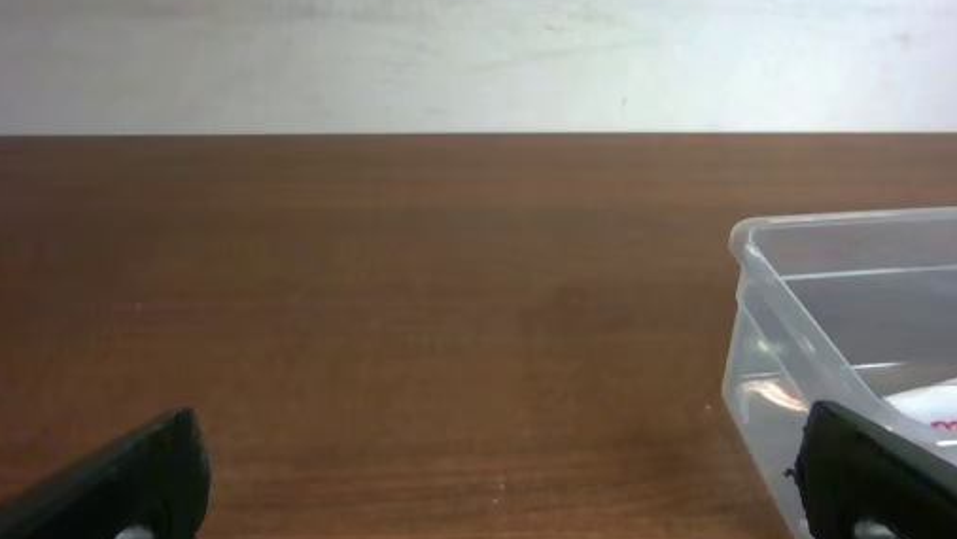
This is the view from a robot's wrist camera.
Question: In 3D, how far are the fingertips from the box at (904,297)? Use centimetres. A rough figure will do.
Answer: The fingertips are 34 cm from the box at (904,297).

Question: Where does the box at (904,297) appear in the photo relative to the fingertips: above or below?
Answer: The box at (904,297) appears above the fingertips in the photo.

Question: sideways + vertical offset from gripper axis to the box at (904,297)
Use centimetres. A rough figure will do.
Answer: In the end effector's frame, pointing the fingers straight at the box at (904,297) calls for a shift of 23 cm right and 12 cm down.

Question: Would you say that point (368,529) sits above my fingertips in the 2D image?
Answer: No.

